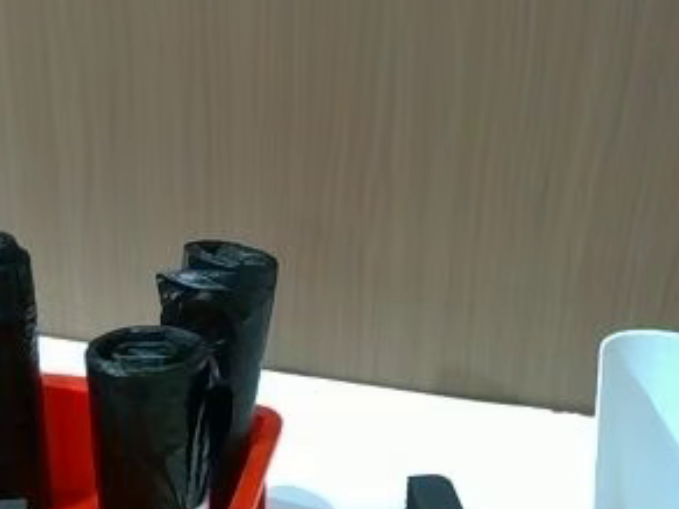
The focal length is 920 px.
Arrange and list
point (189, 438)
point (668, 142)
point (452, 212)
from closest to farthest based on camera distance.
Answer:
point (189, 438)
point (668, 142)
point (452, 212)

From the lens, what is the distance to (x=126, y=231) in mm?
642

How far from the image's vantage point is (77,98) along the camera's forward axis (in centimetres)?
61.0

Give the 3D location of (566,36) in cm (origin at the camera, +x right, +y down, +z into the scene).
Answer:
(12.8, -12.6, 54.8)

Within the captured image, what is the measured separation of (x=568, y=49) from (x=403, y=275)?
175 millimetres

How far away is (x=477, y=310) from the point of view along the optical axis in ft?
2.046

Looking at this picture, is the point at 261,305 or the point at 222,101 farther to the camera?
the point at 222,101

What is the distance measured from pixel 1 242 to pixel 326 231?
24.2 centimetres

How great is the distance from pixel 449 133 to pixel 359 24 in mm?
87

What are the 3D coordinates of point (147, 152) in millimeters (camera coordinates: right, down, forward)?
(-132, -70, 617)

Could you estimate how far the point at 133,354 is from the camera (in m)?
0.344

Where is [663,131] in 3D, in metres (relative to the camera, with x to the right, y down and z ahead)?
(0.185, -0.072, 0.560)

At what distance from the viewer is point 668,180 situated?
57.1cm

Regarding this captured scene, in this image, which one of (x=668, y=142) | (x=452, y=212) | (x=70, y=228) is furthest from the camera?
(x=70, y=228)

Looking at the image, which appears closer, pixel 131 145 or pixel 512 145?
pixel 512 145

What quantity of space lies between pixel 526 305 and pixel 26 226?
0.356 m

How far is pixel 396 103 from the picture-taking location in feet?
1.896

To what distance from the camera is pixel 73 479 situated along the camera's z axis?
51.3cm

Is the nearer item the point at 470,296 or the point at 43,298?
the point at 470,296

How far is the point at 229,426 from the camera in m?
0.436

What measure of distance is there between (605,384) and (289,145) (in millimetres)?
246

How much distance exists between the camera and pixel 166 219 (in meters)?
0.634

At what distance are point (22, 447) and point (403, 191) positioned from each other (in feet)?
0.932
